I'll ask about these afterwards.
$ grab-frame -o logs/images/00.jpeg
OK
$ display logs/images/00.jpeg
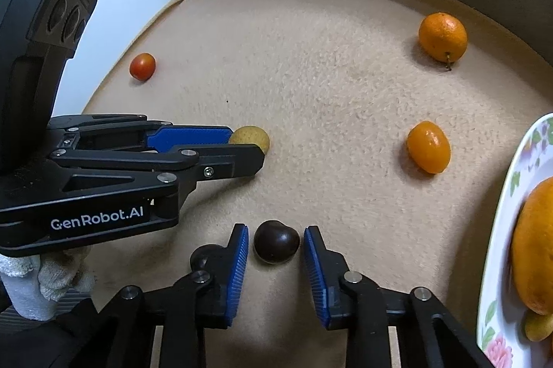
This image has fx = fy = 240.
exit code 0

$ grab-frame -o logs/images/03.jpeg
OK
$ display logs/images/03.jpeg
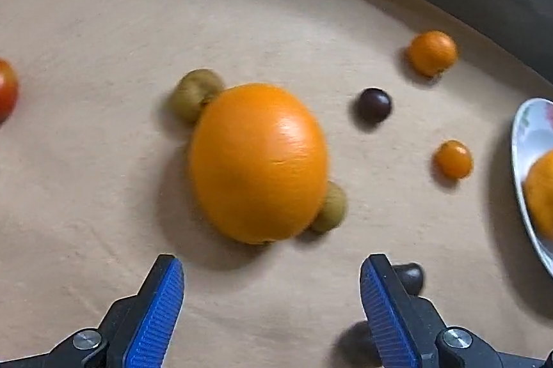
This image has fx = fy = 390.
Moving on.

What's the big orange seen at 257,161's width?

61 millimetres.

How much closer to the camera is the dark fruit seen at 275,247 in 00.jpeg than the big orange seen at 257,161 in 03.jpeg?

36 millimetres.

